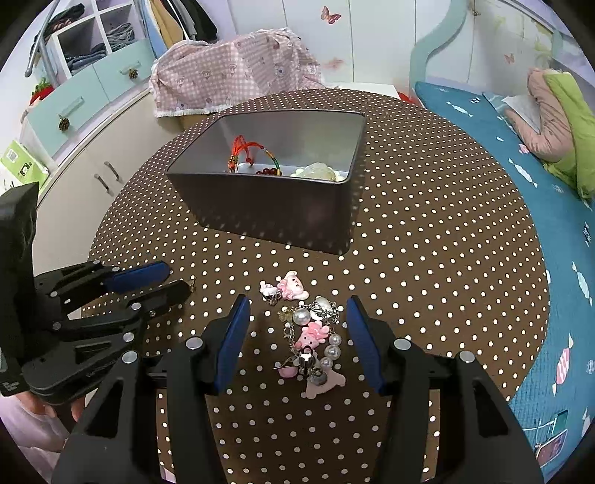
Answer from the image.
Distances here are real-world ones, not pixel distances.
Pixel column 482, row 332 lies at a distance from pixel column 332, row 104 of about 0.370 m.
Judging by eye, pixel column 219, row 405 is 0.117 m from the camera.
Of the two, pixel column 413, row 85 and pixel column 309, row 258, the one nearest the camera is pixel column 309, row 258.
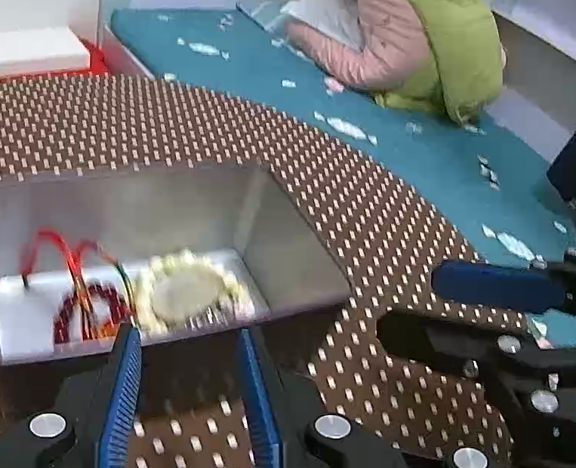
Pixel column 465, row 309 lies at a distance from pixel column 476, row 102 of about 1.245 m.
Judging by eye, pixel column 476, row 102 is 1.357 m from the camera.
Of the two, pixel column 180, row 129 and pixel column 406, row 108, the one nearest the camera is pixel column 180, row 129.
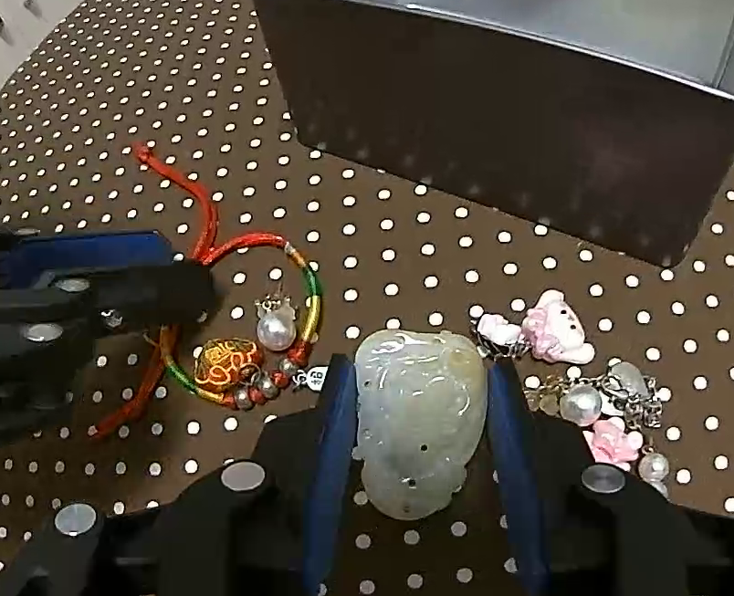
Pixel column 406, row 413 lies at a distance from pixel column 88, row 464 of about 0.105 m.
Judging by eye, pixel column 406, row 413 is 0.121 m from the camera.
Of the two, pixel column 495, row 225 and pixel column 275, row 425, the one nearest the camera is pixel column 275, row 425.
